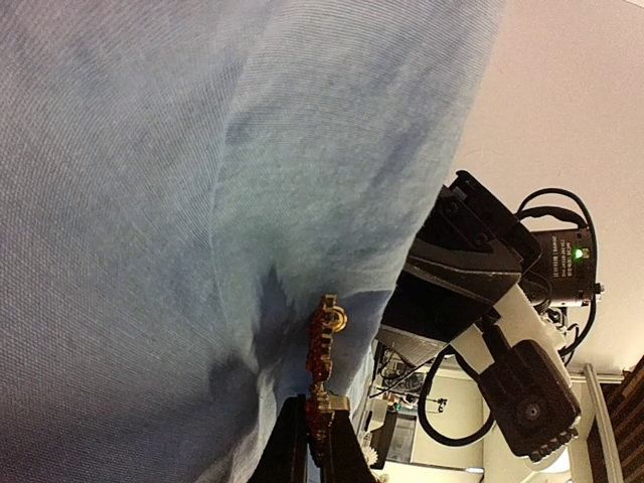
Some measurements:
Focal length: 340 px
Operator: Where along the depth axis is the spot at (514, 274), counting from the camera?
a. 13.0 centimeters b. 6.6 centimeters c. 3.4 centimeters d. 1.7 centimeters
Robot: a.
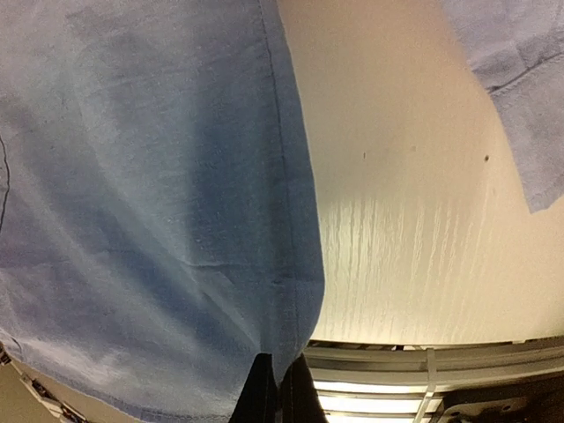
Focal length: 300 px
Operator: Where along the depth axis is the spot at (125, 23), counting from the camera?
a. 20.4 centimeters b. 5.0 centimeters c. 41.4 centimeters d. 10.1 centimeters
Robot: d.
